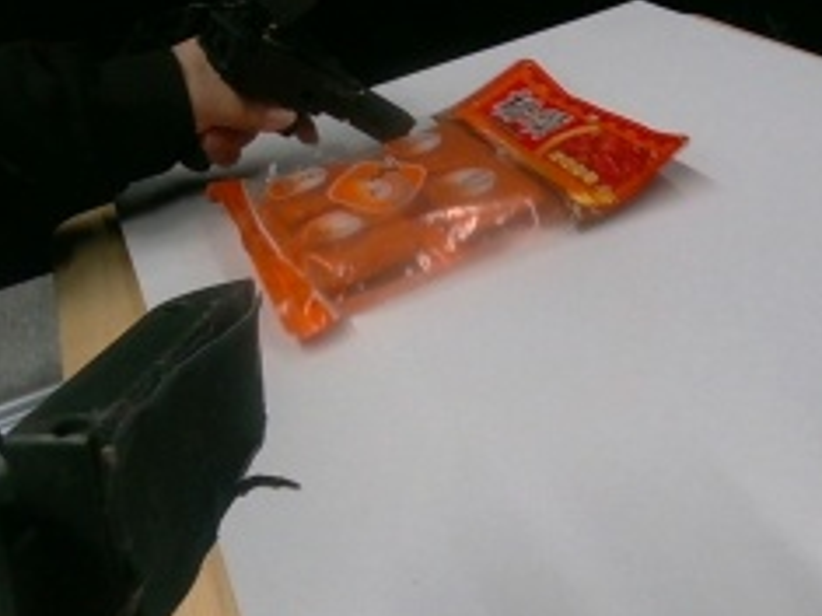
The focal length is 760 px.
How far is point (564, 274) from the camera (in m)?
0.400
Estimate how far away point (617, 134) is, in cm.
47.2
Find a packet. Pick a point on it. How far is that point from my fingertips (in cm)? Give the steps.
Where the fingertips would meet: at (541, 334), depth ≈ 11.2 cm
Packet: at (526, 159), depth ≈ 46.8 cm
Forward = object depth - fingertip depth = 46.8 - 11.2 = 35.6 cm
Right of the fingertips ≈ 1.9 cm
Down from the fingertips ≈ -8.6 cm
Distance = √(forward² + right² + down²) = √(35.6² + 1.9² + (-8.6)²) = 36.7 cm
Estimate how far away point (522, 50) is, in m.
0.657
